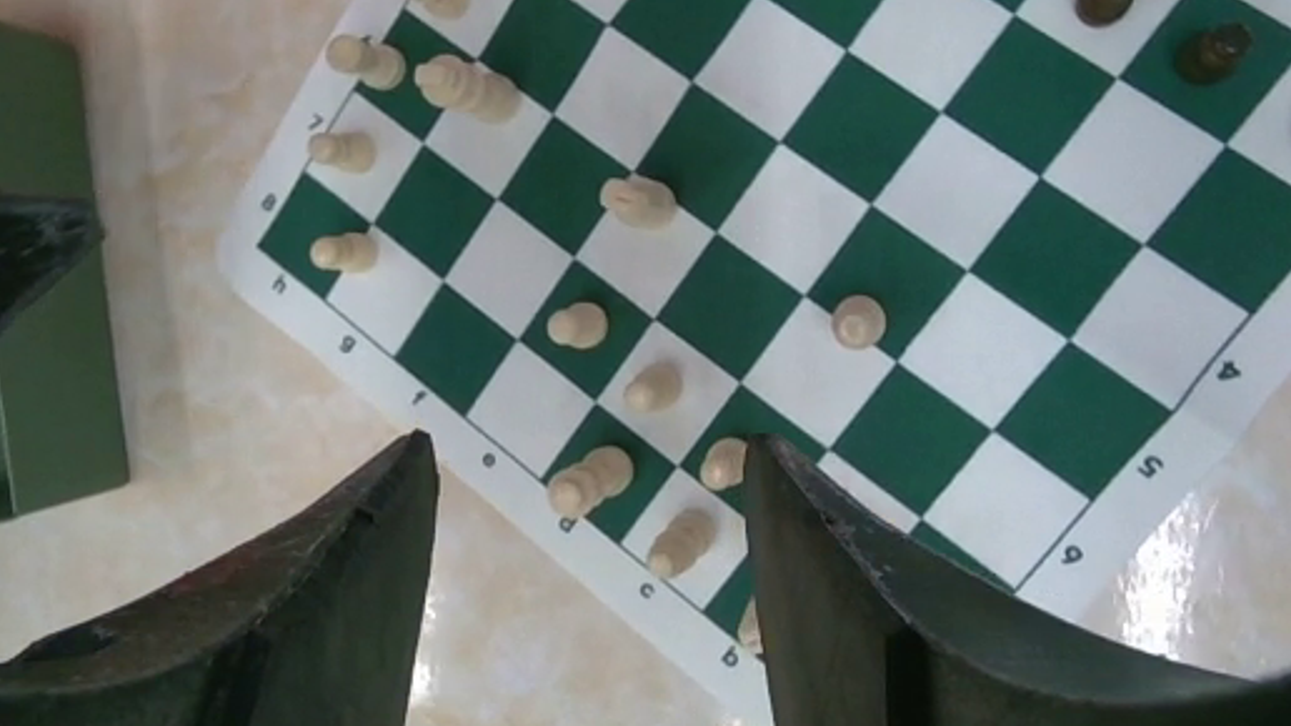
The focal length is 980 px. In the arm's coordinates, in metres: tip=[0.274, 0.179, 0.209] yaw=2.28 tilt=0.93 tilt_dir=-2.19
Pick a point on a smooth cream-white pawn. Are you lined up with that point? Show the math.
Smooth cream-white pawn: pixel (456, 86)
Going straight down, the gripper lands at: (772, 390)
Offset right in the picture ~ -0.094 m
Offset up in the picture ~ 0.098 m
Picture right, in the arm's axes = (cos(yaw), sin(yaw)) = (cos(2.28), sin(2.28)) = (-0.651, 0.759)
Picture up, in the arm's axes = (-sin(yaw), cos(yaw)) = (-0.759, -0.651)
Move = offset right * picture right + offset up * picture up = -0.094 * (-0.651, 0.759) + 0.098 * (-0.759, -0.651) = (-0.013, -0.135) m
Target = tip + move = (0.274, 0.179) + (-0.013, -0.135) = (0.261, 0.044) m
Distance to move = sqrt((-0.013)**2 + (-0.135)**2) = 0.136 m
Lined up (within 0.02 m)? 0.136 >= 0.02, so no
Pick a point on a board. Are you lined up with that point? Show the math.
Board: pixel (1102, 249)
Going straight down, the gripper lands at: (772, 390)
Offset right in the picture ~ 0.103 m
Offset up in the picture ~ 0.046 m
Picture right, in the arm's axes = (cos(yaw), sin(yaw)) = (cos(2.28), sin(2.28)) = (-0.651, 0.759)
Picture up, in the arm's axes = (-sin(yaw), cos(yaw)) = (-0.759, -0.651)
Move = offset right * picture right + offset up * picture up = 0.103 * (-0.651, 0.759) + 0.046 * (-0.759, -0.651) = (-0.102, 0.048) m
Target = tip + move = (0.274, 0.179) + (-0.102, 0.048) = (0.172, 0.227) m
Distance to move = sqrt((-0.102)**2 + 0.048**2) = 0.113 m
Lined up (within 0.02 m)? 0.113 >= 0.02, so no
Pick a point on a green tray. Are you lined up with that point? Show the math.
Green tray: pixel (28, 436)
Going straight down, the gripper lands at: (772, 390)
Offset right in the picture ~ -0.274 m
Offset up in the picture ~ -0.021 m
Picture right, in the arm's axes = (cos(yaw), sin(yaw)) = (cos(2.28), sin(2.28)) = (-0.651, 0.759)
Picture up, in the arm's axes = (-sin(yaw), cos(yaw)) = (-0.759, -0.651)
Move = offset right * picture right + offset up * picture up = -0.274 * (-0.651, 0.759) + (-0.021) * (-0.759, -0.651) = (0.194, -0.194) m
Target = tip + move = (0.274, 0.179) + (0.194, -0.194) = (0.468, -0.015) m
Distance to move = sqrt(0.194**2 + (-0.194)**2) = 0.274 m
Lined up (within 0.02 m)? 0.274 >= 0.02, so no
